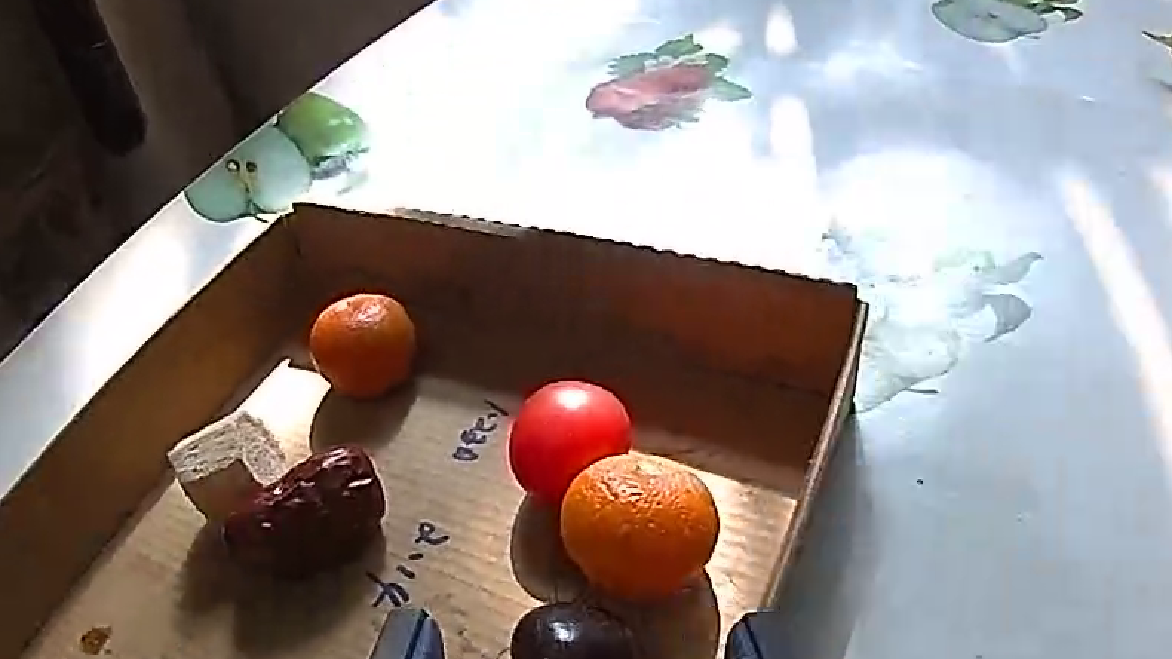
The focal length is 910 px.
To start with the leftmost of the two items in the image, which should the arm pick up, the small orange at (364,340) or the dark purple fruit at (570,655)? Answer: the small orange
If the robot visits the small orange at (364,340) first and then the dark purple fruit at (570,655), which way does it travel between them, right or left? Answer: right
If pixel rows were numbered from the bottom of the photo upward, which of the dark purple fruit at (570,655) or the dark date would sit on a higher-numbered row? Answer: the dark date
